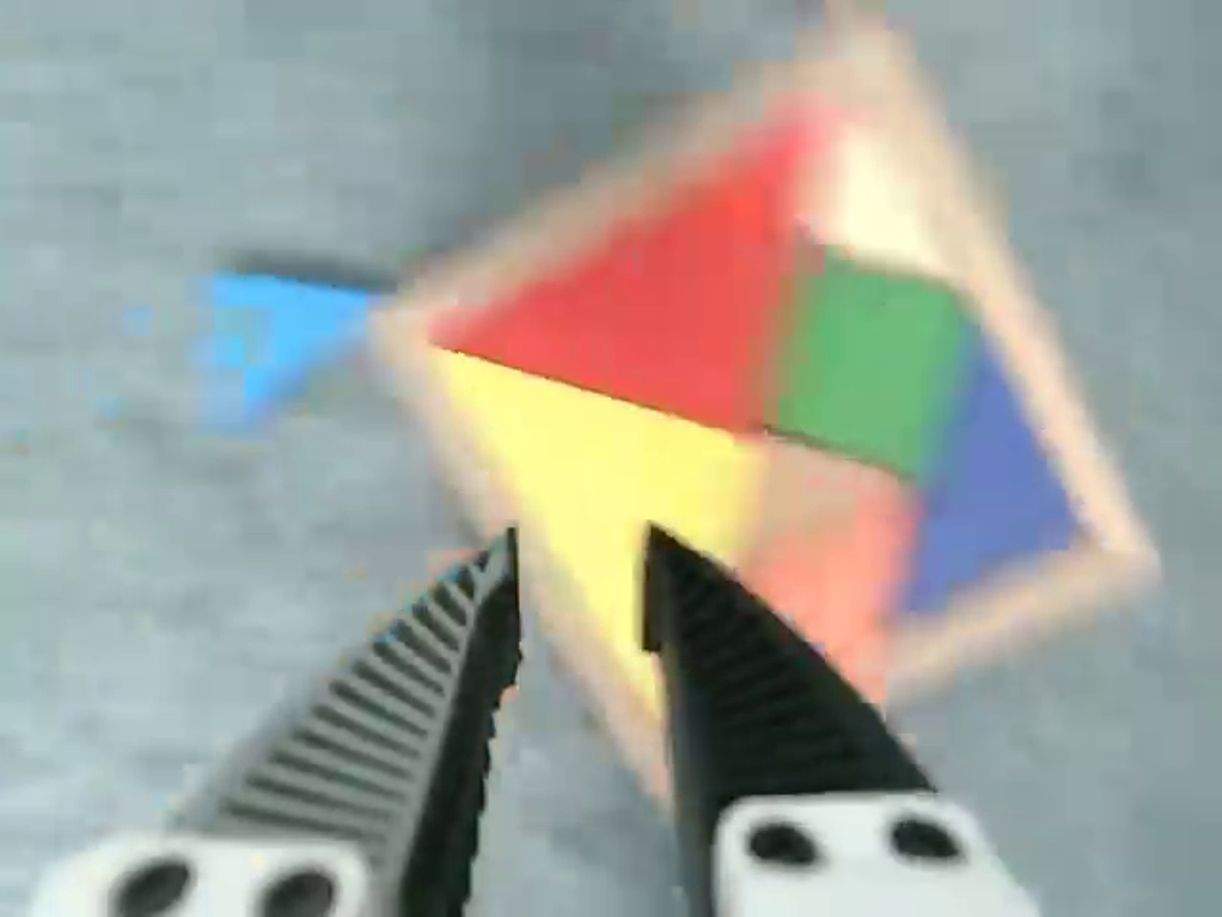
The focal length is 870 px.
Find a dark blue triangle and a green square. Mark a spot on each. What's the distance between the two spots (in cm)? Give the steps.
Dark blue triangle: pixel (999, 507), depth ≈ 17.7 cm
Green square: pixel (871, 362), depth ≈ 16.8 cm
Difference across the image ≈ 4.0 cm
Depth difference = 17.7 − 16.8 = 0.9 cm
Total distance = √(difference across the image² + depth difference²) = √(4.0² + 0.9²) = 4.1 cm
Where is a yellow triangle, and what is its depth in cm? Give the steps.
Location: (592, 467)
Opposite edges: (542, 534), (698, 426)
Span in pixels = √((698 − 542)² + (534 − 426)²) = 190 px
Actual span ≈ 3.9 cm
Distance = focal length × actual span / span in pixels = 870 × 3.9 / 190 = 17.9 cm
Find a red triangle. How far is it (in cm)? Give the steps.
Location: (659, 319)
Opposite edges: (621, 224), (743, 429)
Span in pixels = √((743 − 621)² + (429 − 224)²) = 239 px
Actual span ≈ 4.7 cm
Distance = focal length × actual span / span in pixels = 870 × 4.7 / 239 = 17.1 cm
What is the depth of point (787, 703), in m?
0.092
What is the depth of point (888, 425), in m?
0.170
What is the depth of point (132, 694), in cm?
20.4
